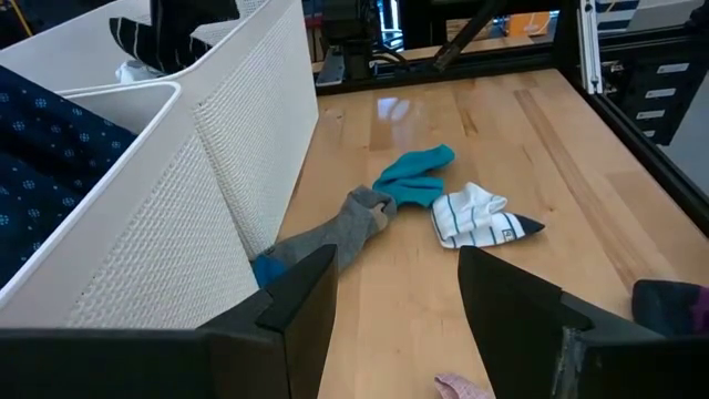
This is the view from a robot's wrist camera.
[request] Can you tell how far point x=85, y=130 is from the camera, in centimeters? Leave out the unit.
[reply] 26.4
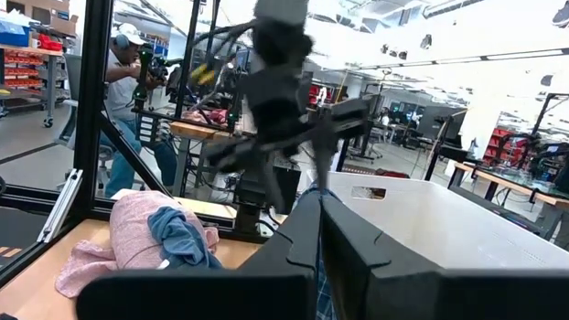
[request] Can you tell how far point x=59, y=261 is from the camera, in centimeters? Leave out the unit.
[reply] 50.8
